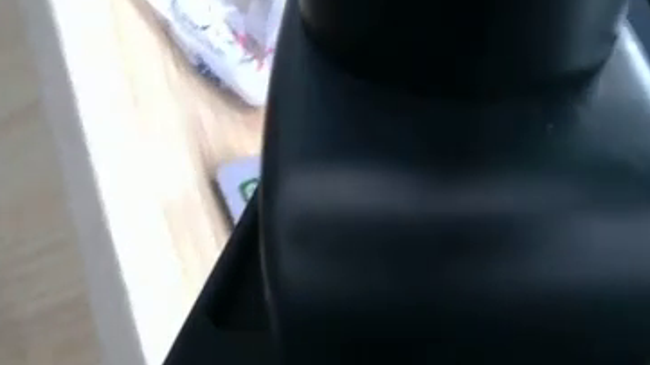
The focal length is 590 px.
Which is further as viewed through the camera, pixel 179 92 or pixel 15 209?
pixel 179 92

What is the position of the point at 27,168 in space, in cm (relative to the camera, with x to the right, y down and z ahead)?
(-14.6, -0.7, 30.3)

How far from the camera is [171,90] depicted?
407 mm

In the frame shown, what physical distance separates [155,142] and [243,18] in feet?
1.002

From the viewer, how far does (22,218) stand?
30.0cm

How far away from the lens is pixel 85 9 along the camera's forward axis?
34.8 cm

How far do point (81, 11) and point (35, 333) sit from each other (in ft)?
0.580

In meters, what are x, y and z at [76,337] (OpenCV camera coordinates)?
(-0.113, 0.071, 0.280)

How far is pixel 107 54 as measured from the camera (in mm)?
350

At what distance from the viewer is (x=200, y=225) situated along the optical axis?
0.368 metres

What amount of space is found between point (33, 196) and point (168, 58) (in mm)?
158

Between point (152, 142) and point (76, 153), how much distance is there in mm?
61

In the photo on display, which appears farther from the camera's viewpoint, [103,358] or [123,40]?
[123,40]

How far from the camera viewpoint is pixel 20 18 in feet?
1.048

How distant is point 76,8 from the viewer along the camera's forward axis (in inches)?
13.38

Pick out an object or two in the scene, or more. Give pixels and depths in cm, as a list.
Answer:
- desk [153, 142]: 35.7 cm

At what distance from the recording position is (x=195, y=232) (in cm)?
35.8
